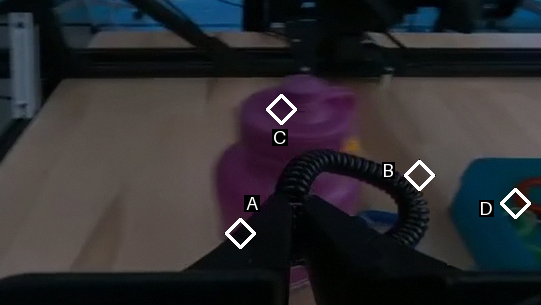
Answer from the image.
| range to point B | 348 millimetres. |
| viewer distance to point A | 74 millimetres. |
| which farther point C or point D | Point D. |
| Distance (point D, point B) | 84 millimetres. |
